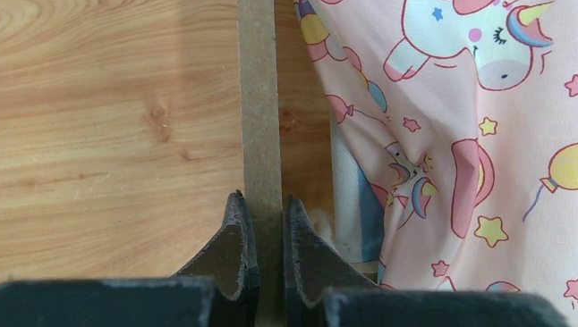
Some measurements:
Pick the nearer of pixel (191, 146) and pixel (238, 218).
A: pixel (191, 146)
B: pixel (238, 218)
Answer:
B
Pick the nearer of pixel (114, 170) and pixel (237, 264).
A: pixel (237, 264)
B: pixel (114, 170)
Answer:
A
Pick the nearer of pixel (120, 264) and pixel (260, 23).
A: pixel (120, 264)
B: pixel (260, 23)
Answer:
B
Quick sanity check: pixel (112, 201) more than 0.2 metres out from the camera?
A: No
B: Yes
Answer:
B
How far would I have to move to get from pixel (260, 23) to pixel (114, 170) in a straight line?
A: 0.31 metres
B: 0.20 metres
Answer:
B
